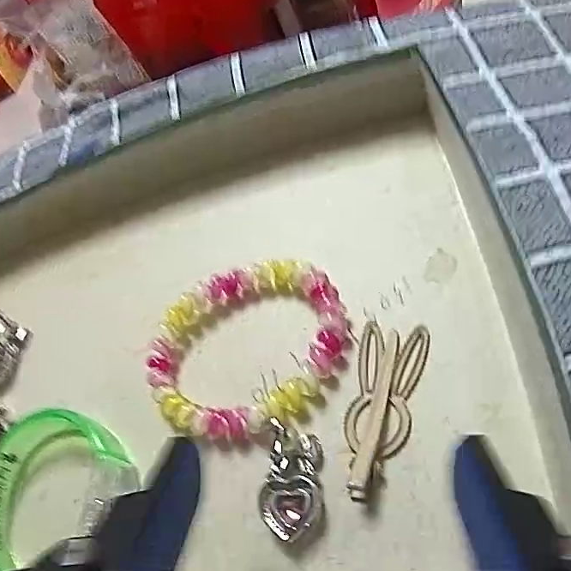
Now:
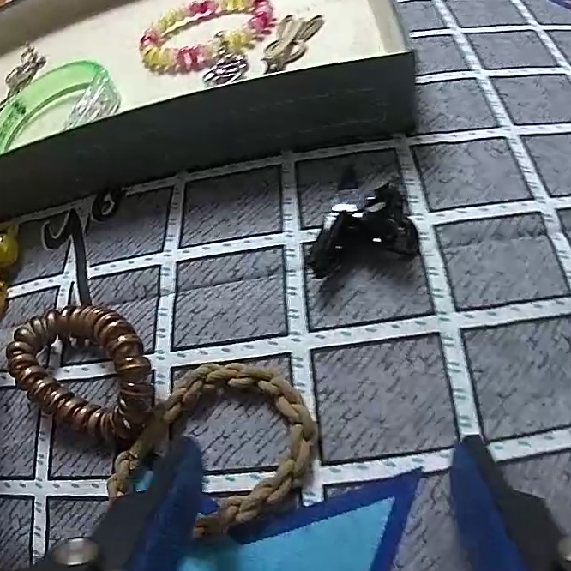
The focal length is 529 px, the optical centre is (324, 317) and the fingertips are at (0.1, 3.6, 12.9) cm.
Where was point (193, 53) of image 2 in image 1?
[231, 421]
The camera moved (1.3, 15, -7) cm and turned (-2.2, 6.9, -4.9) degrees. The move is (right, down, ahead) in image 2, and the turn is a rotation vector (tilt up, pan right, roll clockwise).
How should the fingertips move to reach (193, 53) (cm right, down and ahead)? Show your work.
Match in image 1: (231, 421)
Lens distortion: too large to triangulate
Depth ≈ 22.7 cm
Right of the camera ≈ -6.3 cm
Down from the camera ≈ -12.7 cm
From the fingertips = (right, down, depth) − fingertips = (-6.3, -12.7, 22.7) − (0.1, 3.6, 12.9) = (-6.4, -16.3, 9.8) cm
Between the fingers? no
